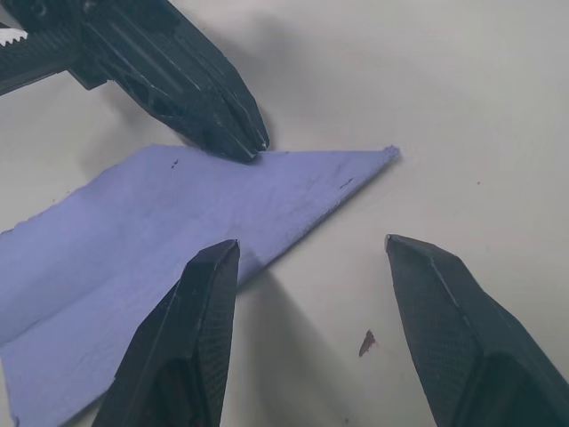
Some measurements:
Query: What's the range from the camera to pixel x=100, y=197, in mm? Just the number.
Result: 146
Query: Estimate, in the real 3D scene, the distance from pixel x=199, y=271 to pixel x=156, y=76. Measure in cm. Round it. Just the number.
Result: 8
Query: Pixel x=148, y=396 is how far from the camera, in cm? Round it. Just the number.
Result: 5
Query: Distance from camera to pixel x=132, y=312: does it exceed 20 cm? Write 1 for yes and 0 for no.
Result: 0
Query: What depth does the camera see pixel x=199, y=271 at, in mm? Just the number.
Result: 74
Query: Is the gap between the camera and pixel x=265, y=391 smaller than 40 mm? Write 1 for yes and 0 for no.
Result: 0
